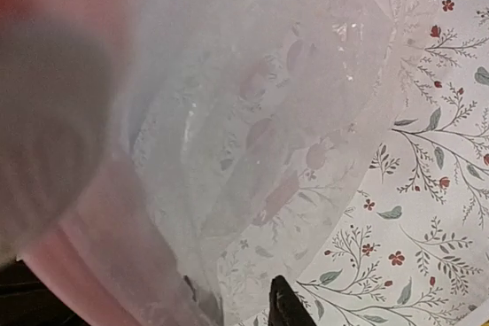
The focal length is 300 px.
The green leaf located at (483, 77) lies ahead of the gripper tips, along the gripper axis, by 6.8 inches.
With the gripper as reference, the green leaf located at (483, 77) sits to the right.
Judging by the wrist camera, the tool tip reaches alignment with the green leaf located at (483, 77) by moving up.
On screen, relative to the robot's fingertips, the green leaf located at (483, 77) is higher.
